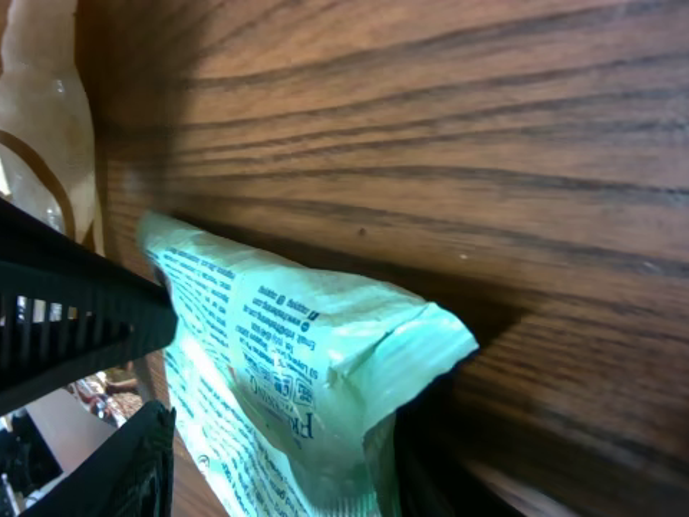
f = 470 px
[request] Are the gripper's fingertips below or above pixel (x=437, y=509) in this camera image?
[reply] above
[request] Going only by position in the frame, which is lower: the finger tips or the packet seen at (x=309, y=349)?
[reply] the finger tips
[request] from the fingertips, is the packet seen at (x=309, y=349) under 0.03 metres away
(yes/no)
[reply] yes
